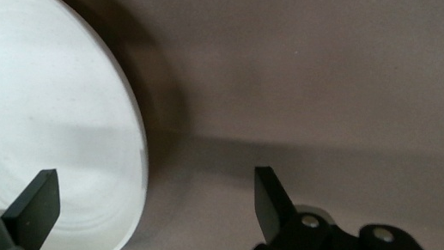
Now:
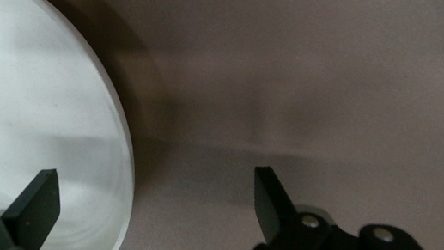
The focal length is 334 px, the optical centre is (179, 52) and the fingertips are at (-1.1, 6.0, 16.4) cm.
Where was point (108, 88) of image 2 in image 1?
[123, 83]
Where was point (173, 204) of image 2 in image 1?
[184, 189]
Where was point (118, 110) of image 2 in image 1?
[133, 103]
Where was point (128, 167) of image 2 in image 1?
[142, 156]
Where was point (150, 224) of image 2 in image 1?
[163, 209]
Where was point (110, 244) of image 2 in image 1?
[125, 228]
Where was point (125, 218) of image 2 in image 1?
[139, 204]
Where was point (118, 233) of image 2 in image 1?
[133, 218]
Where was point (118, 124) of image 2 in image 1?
[132, 116]
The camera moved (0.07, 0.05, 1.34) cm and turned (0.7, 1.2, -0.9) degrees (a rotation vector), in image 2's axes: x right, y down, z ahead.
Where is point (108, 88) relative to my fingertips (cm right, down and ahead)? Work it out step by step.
In image 1: (123, 83)
Lens distortion: small
With the camera's turn undone = (123, 83) rotated by (-0.7, -1.2, 0.9) degrees = (115, 86)
Shift in x = 115 - 108 = 7 px, too small to triangulate
Estimated depth ≈ 15.2 cm
Right of the camera = (x - centre x) · depth / focal length = (108 - 179) · 15.2 / 334 = -3.2 cm
Down from the camera = (y - centre y) · depth / focal length = (88 - 52) · 15.2 / 334 = 1.6 cm
Offset = (right, down, depth) - fingertips = (-3.2, 1.6, 15.2) - (-1.1, 6.0, 16.4) = (-2.1, -4.4, -1.2) cm
Would the fingertips close on that exact spot? no
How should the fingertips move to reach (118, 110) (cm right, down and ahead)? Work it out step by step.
In image 1: (133, 103)
Lens distortion: small
With the camera's turn undone = (133, 103) rotated by (-0.7, -1.2, 0.9) degrees = (125, 107)
Shift in x = 125 - 118 = 7 px, too small to triangulate
Estimated depth ≈ 15.5 cm
Right of the camera = (x - centre x) · depth / focal length = (118 - 179) · 15.5 / 334 = -2.8 cm
Down from the camera = (y - centre y) · depth / focal length = (110 - 52) · 15.5 / 334 = 2.7 cm
Offset = (right, down, depth) - fingertips = (-2.8, 2.7, 15.5) - (-1.1, 6.0, 16.4) = (-1.7, -3.3, -0.9) cm
Would the fingertips close on that exact spot? no
